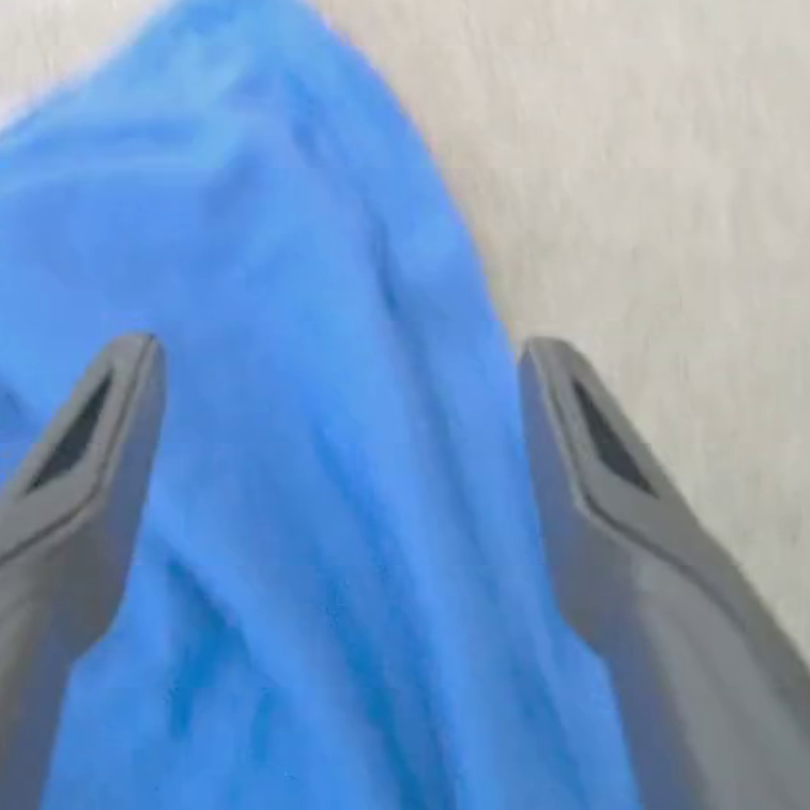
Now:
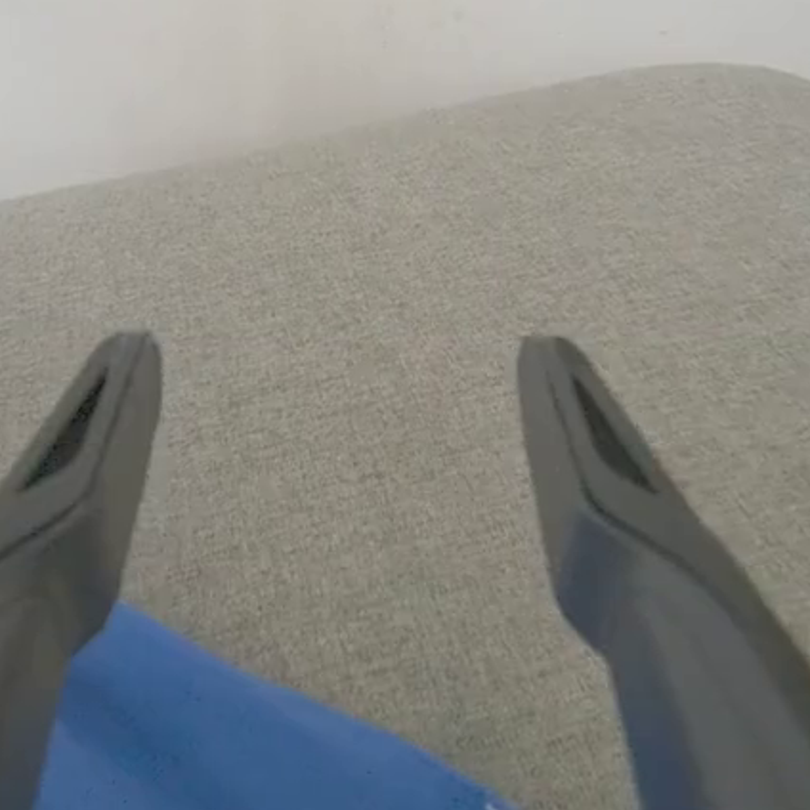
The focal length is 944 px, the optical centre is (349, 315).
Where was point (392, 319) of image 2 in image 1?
out of view
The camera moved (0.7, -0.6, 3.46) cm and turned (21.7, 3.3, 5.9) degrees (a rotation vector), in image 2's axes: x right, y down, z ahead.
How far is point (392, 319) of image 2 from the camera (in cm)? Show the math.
Same point in image 1: out of view, so can't triangulate
Depth ≈ 28.9 cm
